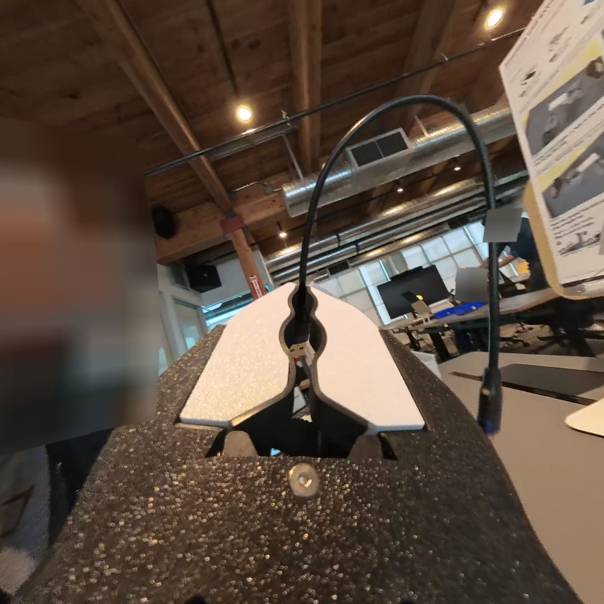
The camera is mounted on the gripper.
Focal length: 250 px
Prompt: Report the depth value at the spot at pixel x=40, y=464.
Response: Close to 26.1 centimetres.

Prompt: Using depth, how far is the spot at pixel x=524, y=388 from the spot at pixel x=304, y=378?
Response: Straight line: 76.7 centimetres.

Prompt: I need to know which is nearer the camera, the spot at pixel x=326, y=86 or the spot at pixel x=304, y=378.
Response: The spot at pixel x=304, y=378 is nearer.

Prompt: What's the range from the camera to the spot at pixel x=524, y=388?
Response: The spot at pixel x=524, y=388 sits about 51.1 centimetres away.

